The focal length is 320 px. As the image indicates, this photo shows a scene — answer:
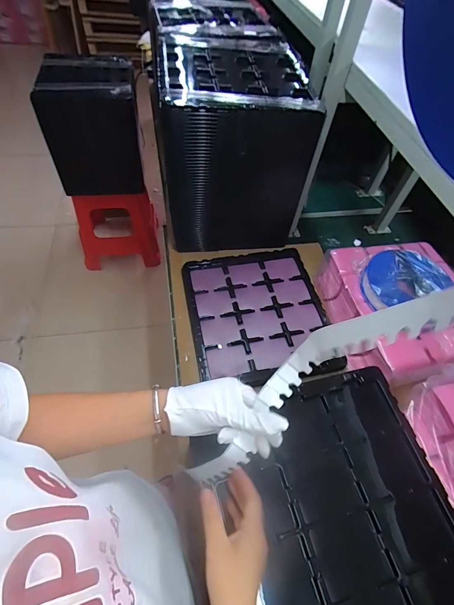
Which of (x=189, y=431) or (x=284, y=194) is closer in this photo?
(x=189, y=431)

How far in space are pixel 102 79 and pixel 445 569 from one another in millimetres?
1527

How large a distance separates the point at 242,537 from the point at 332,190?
3.667 ft

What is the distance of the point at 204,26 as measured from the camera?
2.888 ft

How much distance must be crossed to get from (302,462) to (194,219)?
0.694 meters

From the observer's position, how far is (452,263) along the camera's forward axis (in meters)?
0.980

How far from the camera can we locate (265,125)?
0.672m

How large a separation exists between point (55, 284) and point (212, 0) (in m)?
1.546

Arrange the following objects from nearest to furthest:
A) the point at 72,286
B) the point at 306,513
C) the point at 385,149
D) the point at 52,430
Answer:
the point at 52,430
the point at 306,513
the point at 385,149
the point at 72,286

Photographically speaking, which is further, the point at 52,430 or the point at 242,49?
the point at 242,49

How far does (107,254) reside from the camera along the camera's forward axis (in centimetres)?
172.4

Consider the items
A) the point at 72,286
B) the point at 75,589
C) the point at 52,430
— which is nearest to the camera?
the point at 75,589

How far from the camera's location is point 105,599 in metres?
0.227

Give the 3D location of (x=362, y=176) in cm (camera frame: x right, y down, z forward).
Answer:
(47.6, -44.1, 112.3)

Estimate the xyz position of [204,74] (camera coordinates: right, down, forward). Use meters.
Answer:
(-0.051, -0.504, 0.710)

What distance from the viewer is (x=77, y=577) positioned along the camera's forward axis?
213 millimetres

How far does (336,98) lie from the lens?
68.1cm

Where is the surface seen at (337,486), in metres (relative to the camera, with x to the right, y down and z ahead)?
(0.159, 0.265, 0.461)

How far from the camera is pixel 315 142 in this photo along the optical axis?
708 millimetres

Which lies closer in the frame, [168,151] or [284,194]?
[168,151]

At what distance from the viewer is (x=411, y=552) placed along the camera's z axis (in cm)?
43.2

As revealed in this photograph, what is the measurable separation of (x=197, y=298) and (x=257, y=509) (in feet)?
1.741

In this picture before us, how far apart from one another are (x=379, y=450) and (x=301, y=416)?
5.11 inches
